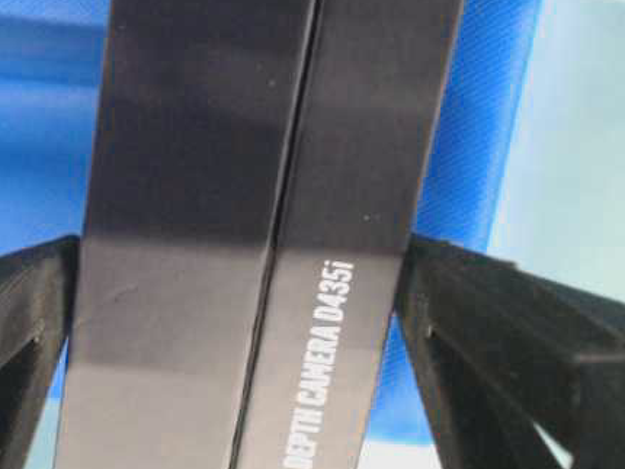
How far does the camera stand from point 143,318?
0.152 meters

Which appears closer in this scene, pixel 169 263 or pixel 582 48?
pixel 169 263

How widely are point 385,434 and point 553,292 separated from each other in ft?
0.523

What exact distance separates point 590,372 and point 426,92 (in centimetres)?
6.1

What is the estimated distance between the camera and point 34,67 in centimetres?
23.2

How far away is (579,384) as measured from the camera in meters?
0.091

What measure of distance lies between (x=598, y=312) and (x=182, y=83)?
0.067m

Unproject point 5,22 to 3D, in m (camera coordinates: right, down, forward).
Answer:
(-0.076, -0.052, 0.228)

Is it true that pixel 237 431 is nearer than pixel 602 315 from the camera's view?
No

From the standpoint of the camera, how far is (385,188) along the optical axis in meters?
0.145

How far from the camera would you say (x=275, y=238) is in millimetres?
149

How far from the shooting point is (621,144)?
270mm

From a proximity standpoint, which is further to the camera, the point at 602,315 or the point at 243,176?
the point at 243,176

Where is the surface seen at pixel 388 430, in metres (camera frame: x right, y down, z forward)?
(0.021, 0.054, 0.265)

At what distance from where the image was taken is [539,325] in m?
0.103

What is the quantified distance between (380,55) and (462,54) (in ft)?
0.310

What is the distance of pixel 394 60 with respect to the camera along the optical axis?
138mm

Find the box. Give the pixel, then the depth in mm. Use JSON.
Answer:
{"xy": [255, 186], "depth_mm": 144}
